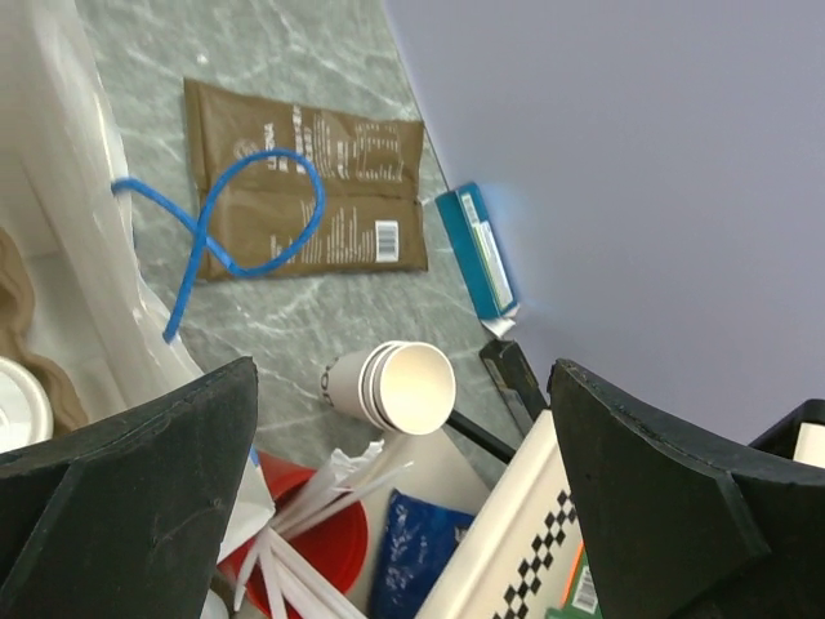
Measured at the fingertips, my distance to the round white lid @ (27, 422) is twenty-six centimetres.
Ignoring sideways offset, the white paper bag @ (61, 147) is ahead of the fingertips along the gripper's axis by fifteen centimetres.
